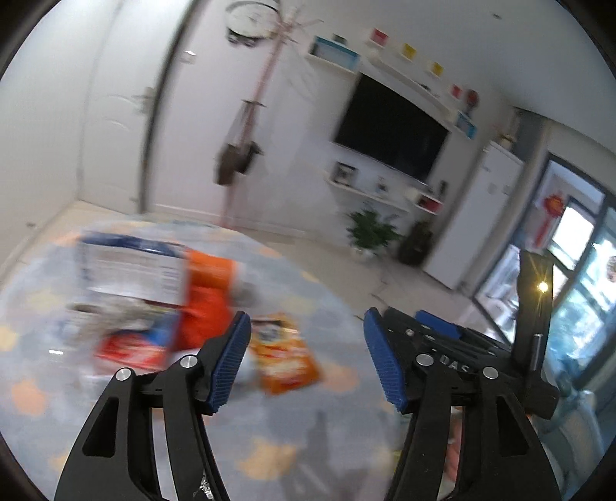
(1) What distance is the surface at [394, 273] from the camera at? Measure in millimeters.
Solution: The depth is 2173 millimeters.
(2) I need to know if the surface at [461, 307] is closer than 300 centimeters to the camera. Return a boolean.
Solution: true
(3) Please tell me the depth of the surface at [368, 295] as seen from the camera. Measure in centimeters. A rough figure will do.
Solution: 174 centimeters or so.
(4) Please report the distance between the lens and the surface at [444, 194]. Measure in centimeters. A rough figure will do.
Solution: 216 centimeters or so.
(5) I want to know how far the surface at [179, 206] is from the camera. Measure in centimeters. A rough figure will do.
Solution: I'd estimate 168 centimeters.
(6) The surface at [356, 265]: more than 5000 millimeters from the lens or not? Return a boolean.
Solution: false
